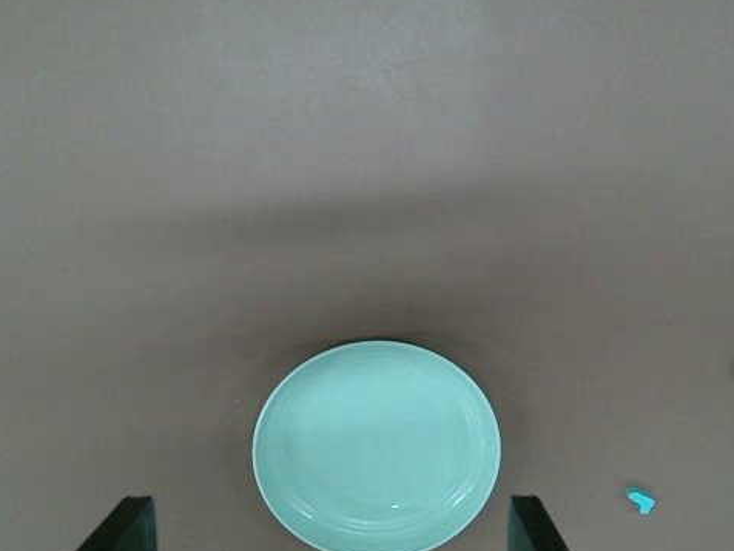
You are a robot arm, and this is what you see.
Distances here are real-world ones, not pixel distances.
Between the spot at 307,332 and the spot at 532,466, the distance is 22.4 cm.
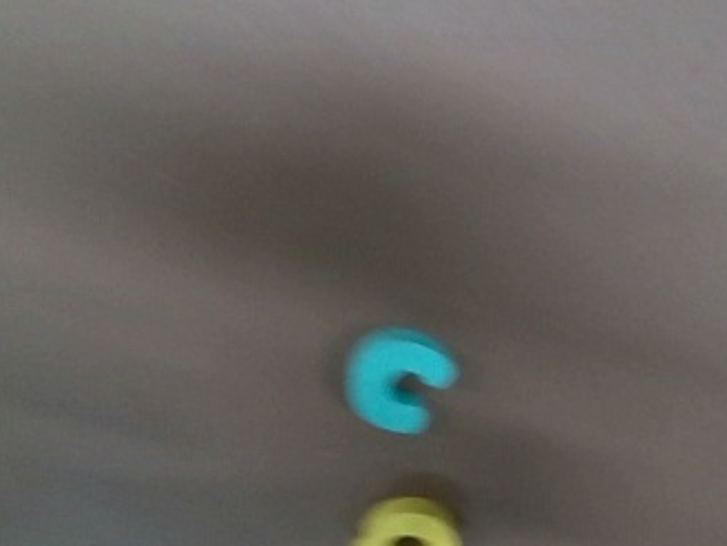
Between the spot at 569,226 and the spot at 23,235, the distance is 12.5 cm.
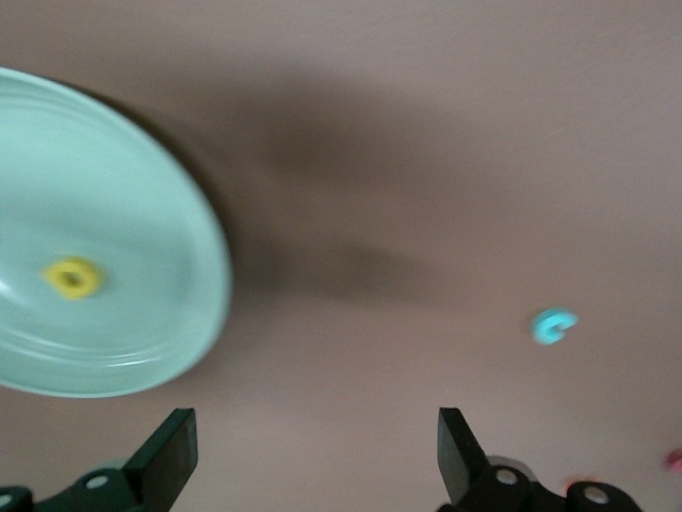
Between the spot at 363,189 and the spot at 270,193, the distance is 5.4 cm.
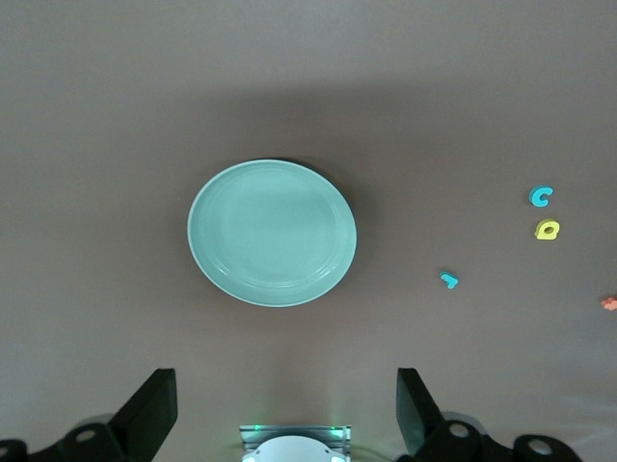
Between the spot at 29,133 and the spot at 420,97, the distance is 42.3 cm.
